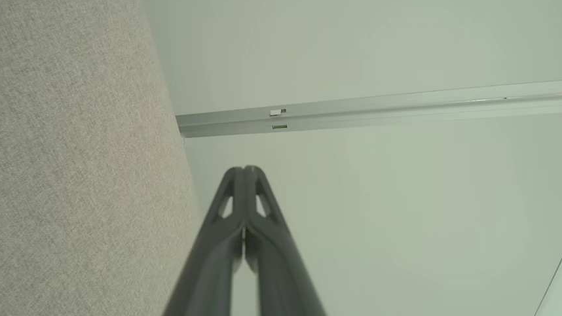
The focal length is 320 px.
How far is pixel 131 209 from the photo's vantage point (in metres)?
0.26

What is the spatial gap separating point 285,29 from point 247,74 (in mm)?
115

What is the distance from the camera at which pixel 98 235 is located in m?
0.21

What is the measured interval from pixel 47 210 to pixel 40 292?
4.6 cm

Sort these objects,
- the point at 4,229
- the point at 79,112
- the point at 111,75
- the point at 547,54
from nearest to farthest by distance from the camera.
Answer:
the point at 4,229 → the point at 79,112 → the point at 111,75 → the point at 547,54

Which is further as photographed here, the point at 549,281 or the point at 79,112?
the point at 549,281

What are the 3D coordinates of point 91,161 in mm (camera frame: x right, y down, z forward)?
(-134, 3, 212)

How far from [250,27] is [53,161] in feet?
1.65

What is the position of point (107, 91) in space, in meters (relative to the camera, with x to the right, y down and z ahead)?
(-0.138, -0.053, 0.240)

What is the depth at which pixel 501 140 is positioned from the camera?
0.72 m

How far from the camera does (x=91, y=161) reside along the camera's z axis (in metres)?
0.21

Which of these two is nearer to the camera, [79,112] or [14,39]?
[14,39]

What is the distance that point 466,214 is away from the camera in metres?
0.82

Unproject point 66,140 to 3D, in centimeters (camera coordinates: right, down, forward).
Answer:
(-13.7, -1.1, 18.9)

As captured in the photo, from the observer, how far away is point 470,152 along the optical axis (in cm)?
73.3

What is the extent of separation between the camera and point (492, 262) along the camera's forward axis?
2.908 feet

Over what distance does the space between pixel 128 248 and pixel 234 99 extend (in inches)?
19.02

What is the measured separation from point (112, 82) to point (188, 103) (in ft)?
1.51

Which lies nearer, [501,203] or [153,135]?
[153,135]

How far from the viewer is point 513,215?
32.06 inches

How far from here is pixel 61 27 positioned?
19.2cm

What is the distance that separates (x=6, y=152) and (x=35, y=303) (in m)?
0.09

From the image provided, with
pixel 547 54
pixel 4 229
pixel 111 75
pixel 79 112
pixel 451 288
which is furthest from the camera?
pixel 451 288
